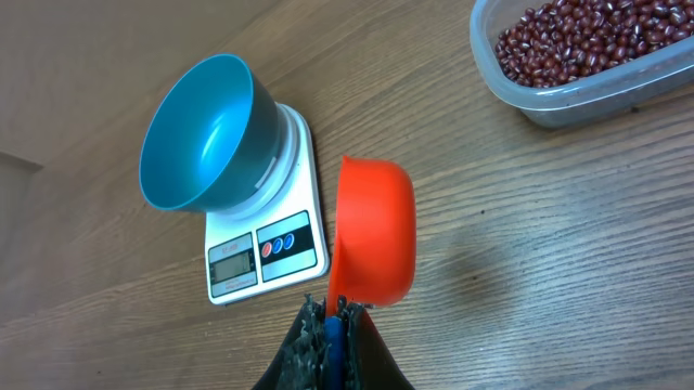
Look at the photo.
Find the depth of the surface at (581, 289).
It's roughly 0.226 m from the lens.

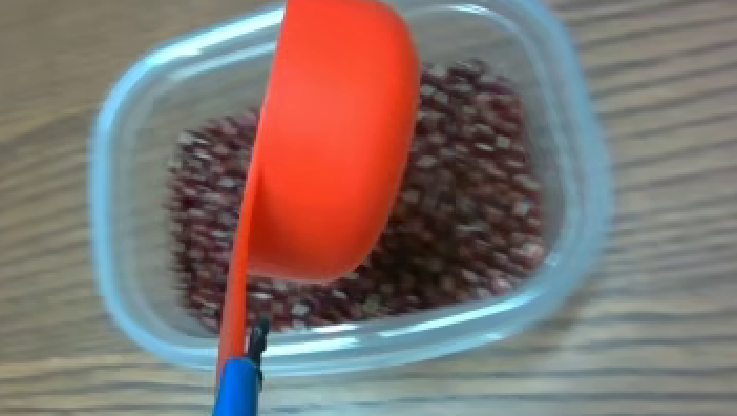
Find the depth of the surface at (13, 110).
It's roughly 0.328 m from the lens.

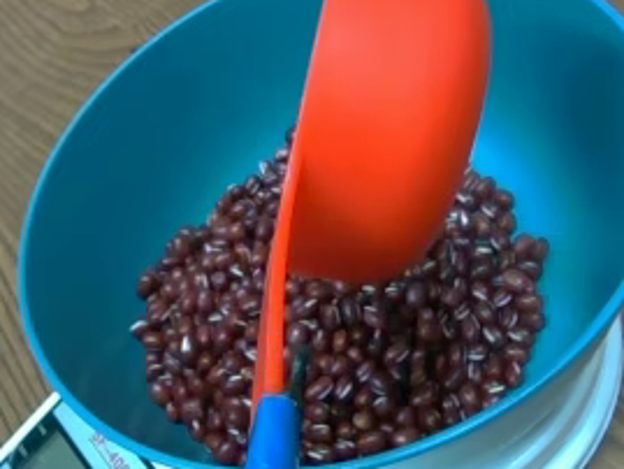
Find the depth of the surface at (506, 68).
It's roughly 0.234 m from the lens.

